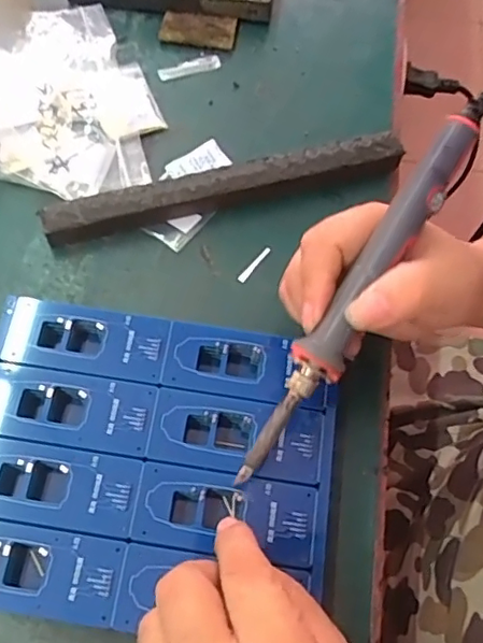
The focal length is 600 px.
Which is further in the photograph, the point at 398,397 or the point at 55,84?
the point at 398,397

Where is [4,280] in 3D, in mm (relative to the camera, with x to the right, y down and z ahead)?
(-147, -26, 367)

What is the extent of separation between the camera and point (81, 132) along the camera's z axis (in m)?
0.400

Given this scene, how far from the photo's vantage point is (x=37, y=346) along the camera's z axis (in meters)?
0.329

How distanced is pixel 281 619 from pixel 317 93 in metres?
0.366

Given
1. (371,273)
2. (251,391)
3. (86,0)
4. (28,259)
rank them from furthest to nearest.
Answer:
(86,0)
(28,259)
(251,391)
(371,273)

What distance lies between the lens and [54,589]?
276 millimetres

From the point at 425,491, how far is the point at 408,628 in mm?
97

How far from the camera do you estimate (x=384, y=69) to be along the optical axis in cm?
46.7

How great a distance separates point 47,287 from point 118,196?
0.073m

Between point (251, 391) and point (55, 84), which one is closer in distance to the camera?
point (251, 391)

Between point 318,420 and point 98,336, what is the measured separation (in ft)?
0.431

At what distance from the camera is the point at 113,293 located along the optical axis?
37.1 centimetres

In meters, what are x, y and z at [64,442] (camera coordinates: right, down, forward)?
(-0.093, 0.064, 0.308)

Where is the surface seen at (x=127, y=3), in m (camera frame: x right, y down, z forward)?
(-0.089, -0.247, 0.478)

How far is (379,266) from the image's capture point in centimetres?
28.6

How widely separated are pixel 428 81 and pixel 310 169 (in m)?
0.219

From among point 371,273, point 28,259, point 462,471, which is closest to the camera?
point 371,273

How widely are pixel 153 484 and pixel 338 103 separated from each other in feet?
1.005

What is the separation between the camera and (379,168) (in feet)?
1.361

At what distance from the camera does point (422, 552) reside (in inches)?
15.94

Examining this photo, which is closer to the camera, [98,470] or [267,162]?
[98,470]

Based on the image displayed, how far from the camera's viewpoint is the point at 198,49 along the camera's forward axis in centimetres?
46.3
